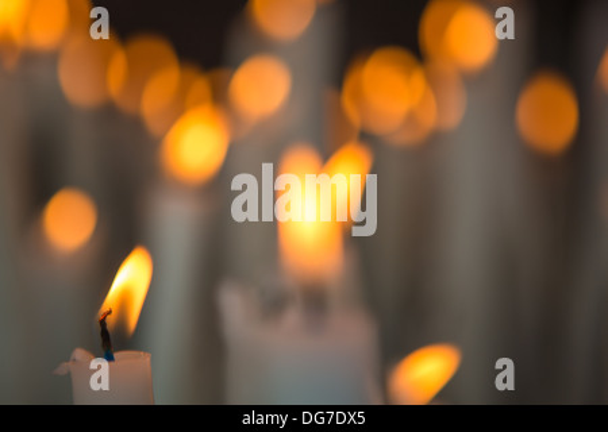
**How far should the jaws open to grab the white candle seen at (120, 362)? [metres]**
Maybe 0.019 m.

**How wide do my fingers need to spread to hold the lit candle seen at (184, 259)? [metres]**
It's about 0.019 m across.

**Determine whether the lit candle seen at (184, 259) or the white candle seen at (120, 362) is closer to the camera.**
Should be the white candle.

